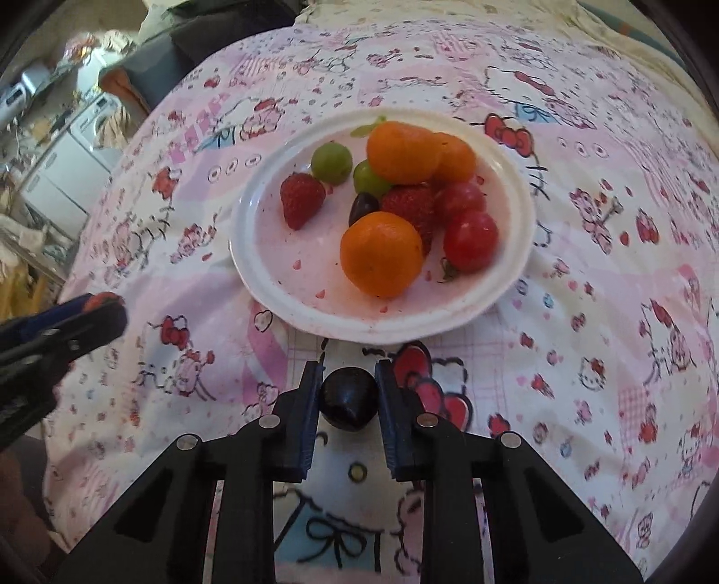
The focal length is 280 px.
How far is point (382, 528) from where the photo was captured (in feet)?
0.292

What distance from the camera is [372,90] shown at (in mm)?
232

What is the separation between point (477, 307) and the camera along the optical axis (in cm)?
11.7

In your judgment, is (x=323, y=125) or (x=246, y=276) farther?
(x=323, y=125)

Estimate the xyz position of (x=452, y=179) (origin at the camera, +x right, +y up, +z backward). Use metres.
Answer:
(0.067, 0.077, -0.158)

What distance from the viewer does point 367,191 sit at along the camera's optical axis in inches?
6.73

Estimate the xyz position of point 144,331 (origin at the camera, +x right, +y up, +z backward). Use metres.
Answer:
(-0.147, -0.024, -0.159)

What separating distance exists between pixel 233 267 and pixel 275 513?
14.6cm

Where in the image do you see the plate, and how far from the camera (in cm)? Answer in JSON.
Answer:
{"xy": [252, 269], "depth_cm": 15.5}

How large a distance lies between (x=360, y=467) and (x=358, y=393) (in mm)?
38

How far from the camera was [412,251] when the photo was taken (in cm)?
13.1

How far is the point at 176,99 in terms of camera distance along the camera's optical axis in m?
0.278

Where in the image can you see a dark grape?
(363, 207)

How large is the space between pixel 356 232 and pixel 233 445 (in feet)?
0.354

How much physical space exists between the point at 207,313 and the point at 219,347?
2.6 cm

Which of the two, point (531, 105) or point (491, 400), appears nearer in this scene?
point (491, 400)

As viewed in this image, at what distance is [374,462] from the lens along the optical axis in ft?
0.350

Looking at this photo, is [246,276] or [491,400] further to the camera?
[246,276]

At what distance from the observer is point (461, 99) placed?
0.190 m
